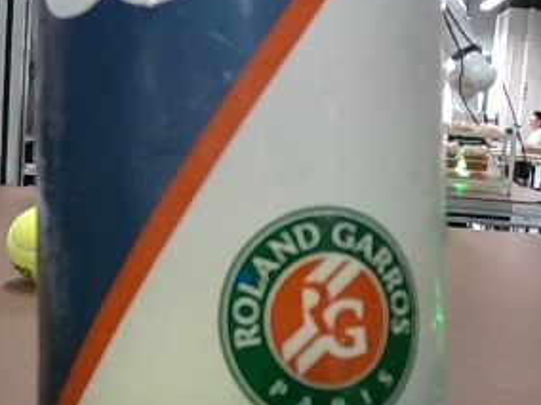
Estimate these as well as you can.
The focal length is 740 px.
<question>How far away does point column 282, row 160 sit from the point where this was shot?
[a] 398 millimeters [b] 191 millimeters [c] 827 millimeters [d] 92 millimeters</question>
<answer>[d]</answer>
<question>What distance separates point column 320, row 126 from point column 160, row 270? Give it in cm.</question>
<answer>2.7 centimeters</answer>
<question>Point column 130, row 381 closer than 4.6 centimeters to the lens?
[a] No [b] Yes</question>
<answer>[a]</answer>
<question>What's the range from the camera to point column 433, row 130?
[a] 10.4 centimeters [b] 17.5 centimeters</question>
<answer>[a]</answer>
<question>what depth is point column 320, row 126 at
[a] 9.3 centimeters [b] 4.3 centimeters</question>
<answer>[a]</answer>
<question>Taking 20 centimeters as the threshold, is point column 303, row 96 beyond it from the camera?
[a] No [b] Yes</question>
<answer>[a]</answer>
